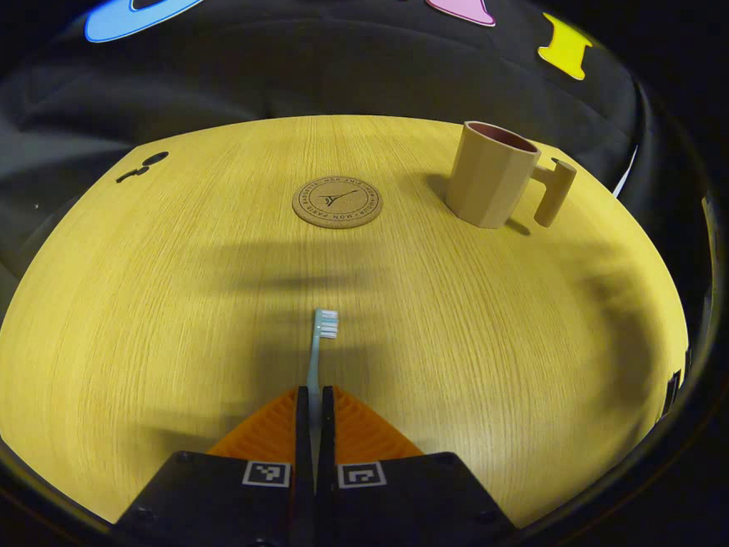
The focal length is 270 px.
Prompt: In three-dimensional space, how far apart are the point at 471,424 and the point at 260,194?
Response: 0.304 m

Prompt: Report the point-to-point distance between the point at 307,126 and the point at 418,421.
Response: 0.510 m

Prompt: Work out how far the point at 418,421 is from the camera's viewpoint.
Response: 0.135 m

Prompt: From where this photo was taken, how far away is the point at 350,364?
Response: 0.157 m

